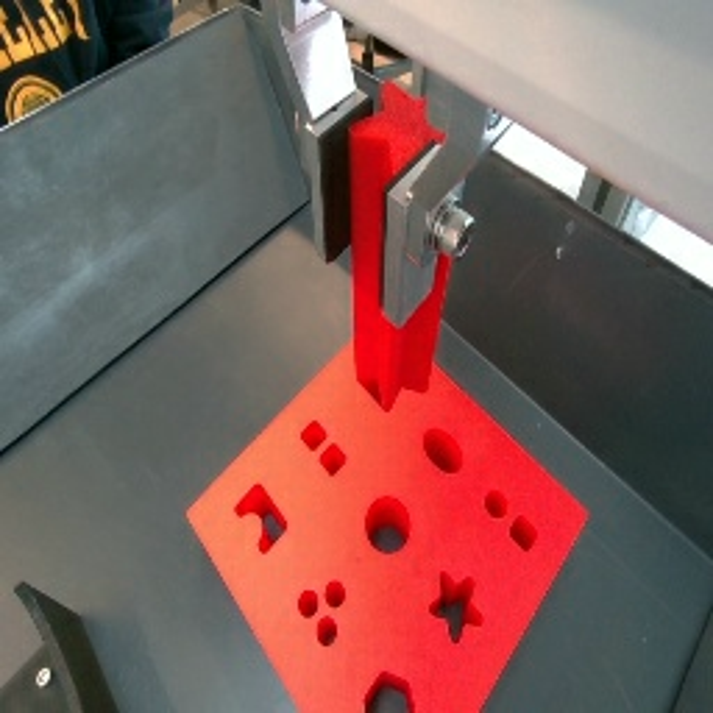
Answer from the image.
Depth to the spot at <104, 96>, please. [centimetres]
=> 47.8 centimetres
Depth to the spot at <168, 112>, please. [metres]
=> 0.511 metres
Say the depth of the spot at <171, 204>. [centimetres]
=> 51.8 centimetres
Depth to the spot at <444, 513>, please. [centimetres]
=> 34.3 centimetres
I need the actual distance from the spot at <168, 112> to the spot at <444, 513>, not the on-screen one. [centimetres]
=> 45.6 centimetres
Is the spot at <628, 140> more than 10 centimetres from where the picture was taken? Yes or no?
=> No
